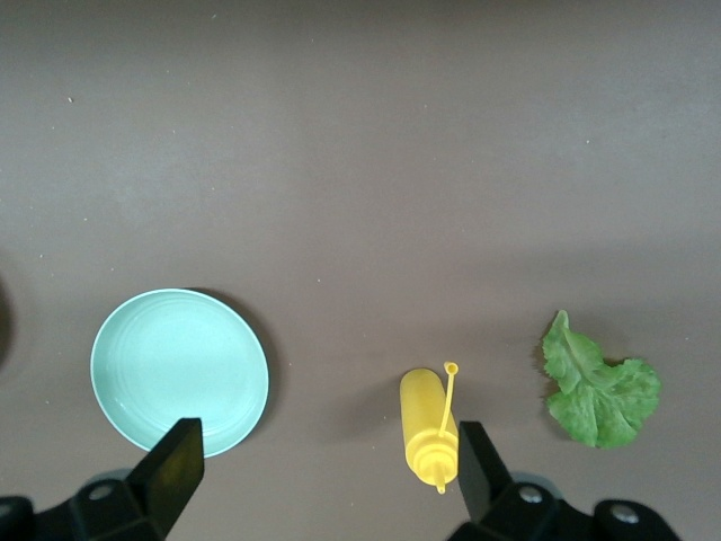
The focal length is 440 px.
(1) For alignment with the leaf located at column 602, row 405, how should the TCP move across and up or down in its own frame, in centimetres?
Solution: Move 27.6 centimetres right and 12.2 centimetres down.
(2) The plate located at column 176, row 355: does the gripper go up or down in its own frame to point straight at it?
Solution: It's down.
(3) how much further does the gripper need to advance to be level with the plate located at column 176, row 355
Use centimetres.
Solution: Still 32.4 centimetres.
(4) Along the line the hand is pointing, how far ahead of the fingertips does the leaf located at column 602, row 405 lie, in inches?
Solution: 11.7 inches.
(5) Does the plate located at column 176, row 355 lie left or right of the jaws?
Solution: That's left.
